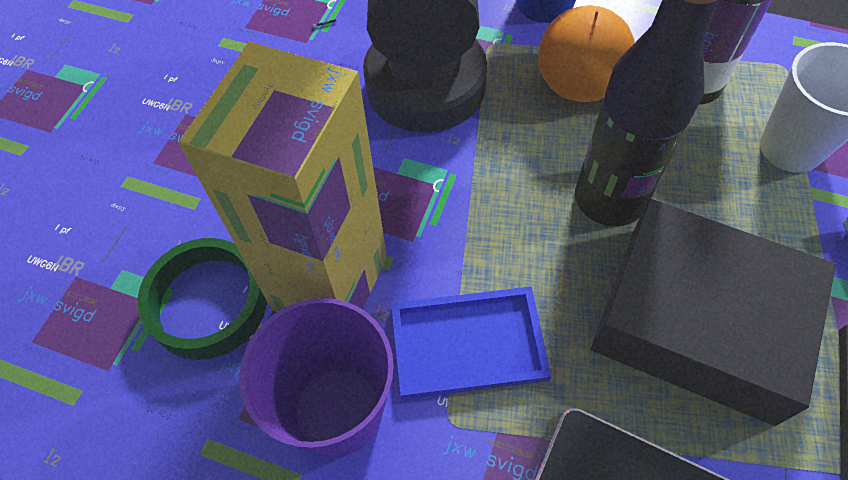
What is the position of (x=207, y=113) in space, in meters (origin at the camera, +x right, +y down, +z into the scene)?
(-0.110, -0.064, 0.336)

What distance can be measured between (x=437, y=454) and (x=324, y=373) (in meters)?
0.100

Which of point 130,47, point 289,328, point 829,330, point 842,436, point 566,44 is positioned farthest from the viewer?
point 130,47

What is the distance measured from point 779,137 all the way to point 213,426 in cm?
49.6

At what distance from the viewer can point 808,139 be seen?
51.9cm

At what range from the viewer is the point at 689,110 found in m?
0.422

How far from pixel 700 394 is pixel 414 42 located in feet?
1.094

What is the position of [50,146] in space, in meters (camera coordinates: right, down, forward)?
(-0.337, -0.084, 0.596)

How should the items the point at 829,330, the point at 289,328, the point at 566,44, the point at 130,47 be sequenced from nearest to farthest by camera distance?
the point at 289,328, the point at 829,330, the point at 566,44, the point at 130,47

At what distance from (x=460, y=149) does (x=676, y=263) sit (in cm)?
21.0

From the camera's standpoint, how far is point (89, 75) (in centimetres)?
63.7

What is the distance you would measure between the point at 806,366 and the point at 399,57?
36.2cm

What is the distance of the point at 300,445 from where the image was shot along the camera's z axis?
369mm

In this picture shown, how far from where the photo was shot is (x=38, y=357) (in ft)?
1.630

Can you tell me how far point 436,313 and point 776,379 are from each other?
9.18 inches

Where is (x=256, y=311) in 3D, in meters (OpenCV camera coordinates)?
(-0.125, 0.053, 0.493)

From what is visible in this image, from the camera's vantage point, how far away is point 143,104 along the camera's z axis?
2.026ft

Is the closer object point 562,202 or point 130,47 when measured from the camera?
point 562,202

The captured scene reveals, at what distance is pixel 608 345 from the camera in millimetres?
468

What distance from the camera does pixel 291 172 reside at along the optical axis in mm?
316

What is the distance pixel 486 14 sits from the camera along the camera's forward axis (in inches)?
26.19
